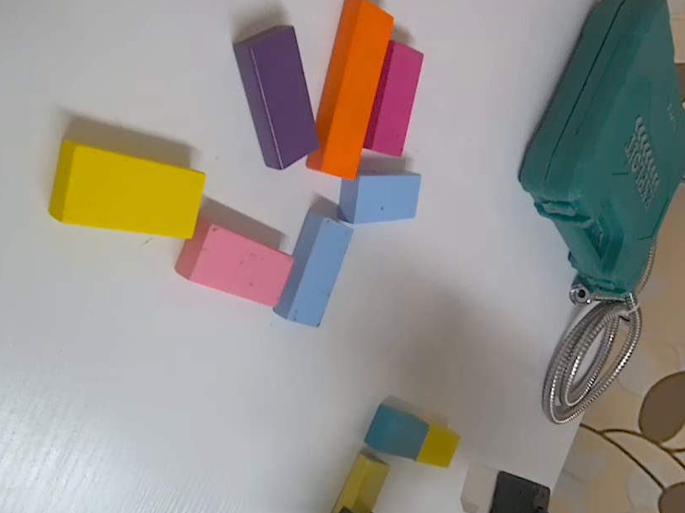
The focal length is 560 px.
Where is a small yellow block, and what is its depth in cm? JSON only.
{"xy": [115, 191], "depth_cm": 23.0}
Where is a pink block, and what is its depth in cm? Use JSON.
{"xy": [226, 260], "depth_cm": 27.7}
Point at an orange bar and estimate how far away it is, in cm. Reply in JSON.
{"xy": [365, 23], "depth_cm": 30.0}
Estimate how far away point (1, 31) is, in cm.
20.1
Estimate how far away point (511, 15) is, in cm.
41.4
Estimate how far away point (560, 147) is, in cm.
45.5
